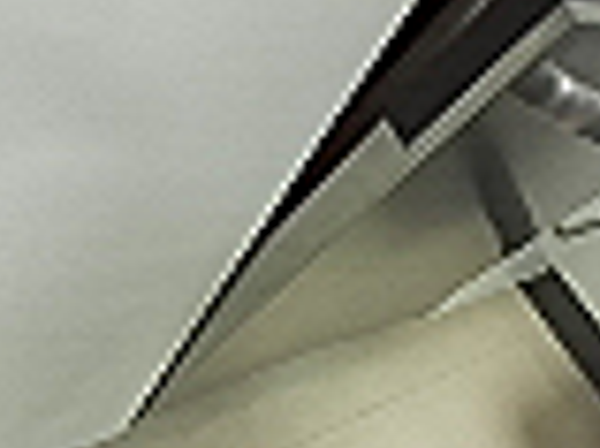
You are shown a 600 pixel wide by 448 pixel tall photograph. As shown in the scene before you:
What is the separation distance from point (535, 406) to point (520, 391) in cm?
4.6

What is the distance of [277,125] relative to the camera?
476 mm

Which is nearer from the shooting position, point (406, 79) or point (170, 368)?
point (406, 79)

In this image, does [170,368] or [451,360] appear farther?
[451,360]

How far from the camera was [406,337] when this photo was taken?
1408 mm

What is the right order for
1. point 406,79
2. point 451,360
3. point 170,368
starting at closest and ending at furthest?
point 406,79, point 170,368, point 451,360

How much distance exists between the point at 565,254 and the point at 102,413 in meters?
1.188

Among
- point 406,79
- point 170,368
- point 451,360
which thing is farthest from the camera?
point 451,360

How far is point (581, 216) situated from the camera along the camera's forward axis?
4.195 ft

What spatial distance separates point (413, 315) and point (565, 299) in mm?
560

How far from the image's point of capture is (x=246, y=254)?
0.652 m

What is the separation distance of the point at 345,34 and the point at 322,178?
14.8 cm

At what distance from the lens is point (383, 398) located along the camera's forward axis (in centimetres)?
127.3

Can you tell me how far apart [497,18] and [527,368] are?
4.152 feet

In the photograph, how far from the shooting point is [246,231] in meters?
0.599

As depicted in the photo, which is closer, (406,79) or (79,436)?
(406,79)

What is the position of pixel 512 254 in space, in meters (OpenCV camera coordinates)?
(0.389, 0.055, 1.232)

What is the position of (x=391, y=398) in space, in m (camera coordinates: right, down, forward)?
(0.175, 0.333, 1.284)

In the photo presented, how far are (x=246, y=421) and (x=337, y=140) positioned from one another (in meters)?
0.712

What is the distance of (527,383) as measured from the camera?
149.6 cm

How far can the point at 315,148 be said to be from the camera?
53.0cm

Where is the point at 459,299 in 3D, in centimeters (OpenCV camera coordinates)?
(32.4, 15.4, 137.0)

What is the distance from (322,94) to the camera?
0.470 meters
